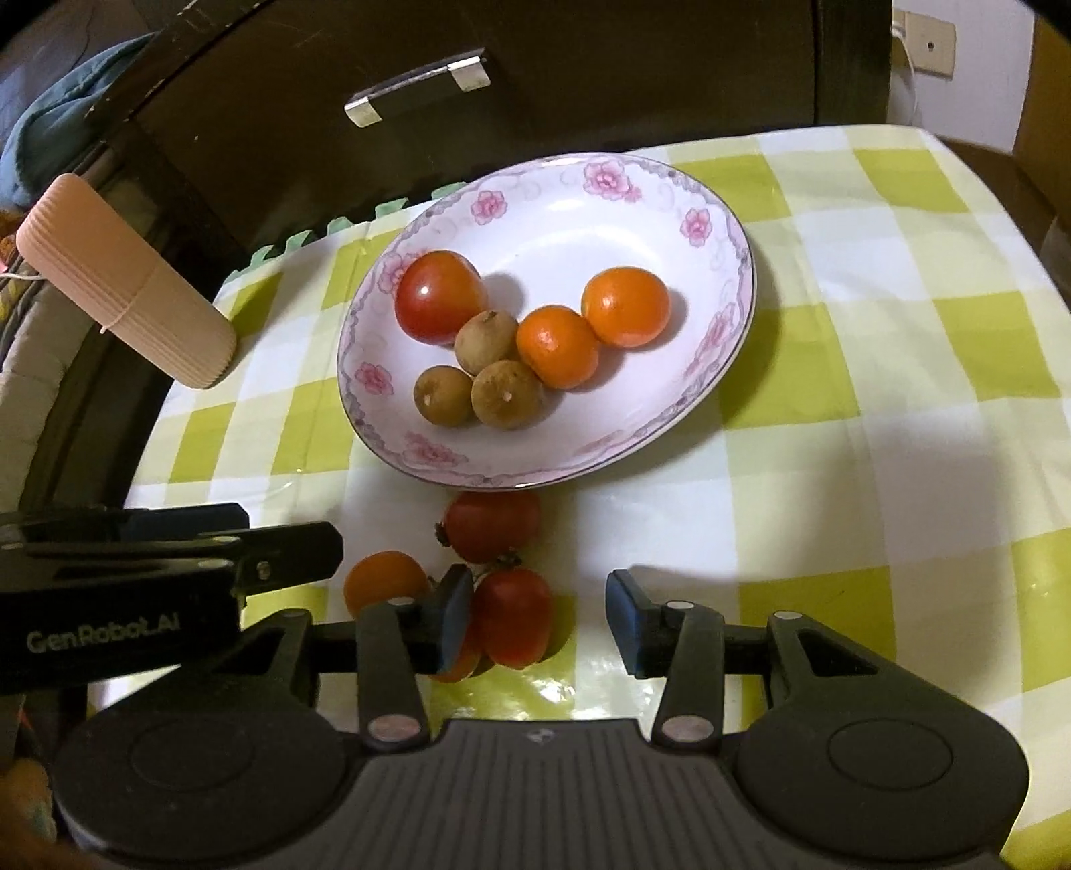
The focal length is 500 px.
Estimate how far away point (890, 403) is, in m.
0.156
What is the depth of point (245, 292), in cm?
33.0
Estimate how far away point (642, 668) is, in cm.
9.7
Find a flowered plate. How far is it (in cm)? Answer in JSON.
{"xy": [537, 227], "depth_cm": 23.7}
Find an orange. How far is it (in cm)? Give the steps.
Position in the image: (626, 306)
Endpoints: (603, 271), (652, 340)
Span in pixels = √((652 − 603)² + (340 − 271)²) = 85 px
Real span ≈ 3.2 cm
Depth = focal length × real span / span in pixels = 500 × 3.2 / 85 = 18.8 cm
